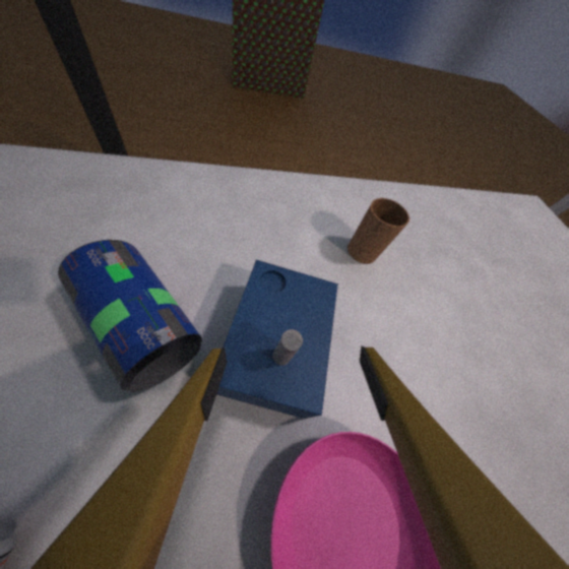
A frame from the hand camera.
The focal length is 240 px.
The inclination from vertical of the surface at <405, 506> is 53°.
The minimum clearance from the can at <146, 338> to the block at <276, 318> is 2.1 centimeters.
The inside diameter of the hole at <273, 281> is 2.5 centimeters.
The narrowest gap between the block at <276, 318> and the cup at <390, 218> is 9.2 centimeters.
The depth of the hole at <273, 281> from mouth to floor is 0.5 centimeters.
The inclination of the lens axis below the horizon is 57°.
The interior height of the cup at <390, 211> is 7.2 centimeters.
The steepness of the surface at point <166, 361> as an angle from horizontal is 90°.
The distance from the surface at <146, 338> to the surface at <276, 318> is 10.0 centimeters.
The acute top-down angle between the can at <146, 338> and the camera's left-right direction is 48°.
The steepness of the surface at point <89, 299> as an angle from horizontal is 33°.
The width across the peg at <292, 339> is 1.4 centimeters.
